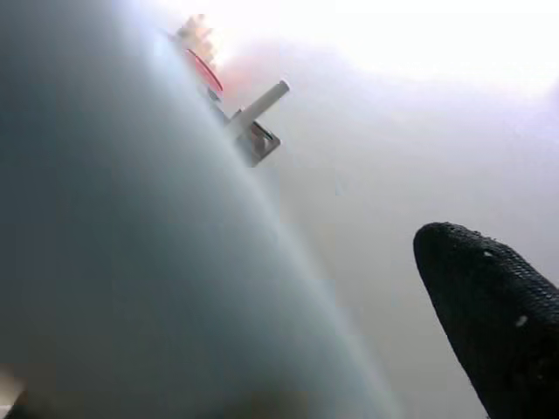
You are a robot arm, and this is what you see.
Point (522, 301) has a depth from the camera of 2.4 inches.
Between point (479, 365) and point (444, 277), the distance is 0.8 inches.
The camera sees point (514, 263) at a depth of 2.8 inches.
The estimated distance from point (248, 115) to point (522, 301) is 27.0 inches.
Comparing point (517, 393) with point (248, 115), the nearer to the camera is point (517, 393).
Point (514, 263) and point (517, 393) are 0.9 inches apart.
